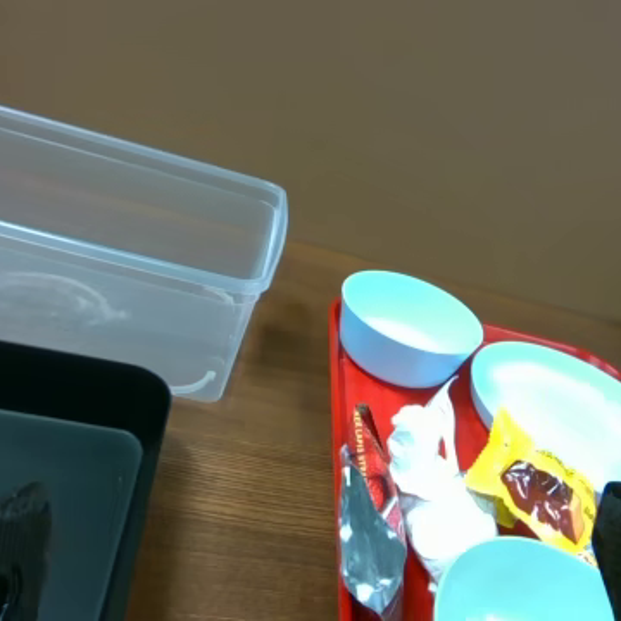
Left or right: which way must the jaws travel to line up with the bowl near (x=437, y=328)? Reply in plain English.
Right, that's it.
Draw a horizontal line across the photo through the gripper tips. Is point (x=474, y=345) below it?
No.
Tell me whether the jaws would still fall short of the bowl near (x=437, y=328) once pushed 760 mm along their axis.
no
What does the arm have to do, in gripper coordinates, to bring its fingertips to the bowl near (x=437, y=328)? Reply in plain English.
You'd move 94 mm right, 154 mm down and 360 mm forward.
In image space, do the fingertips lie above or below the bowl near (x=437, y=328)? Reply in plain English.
The fingertips appear below the bowl near (x=437, y=328) in the picture.
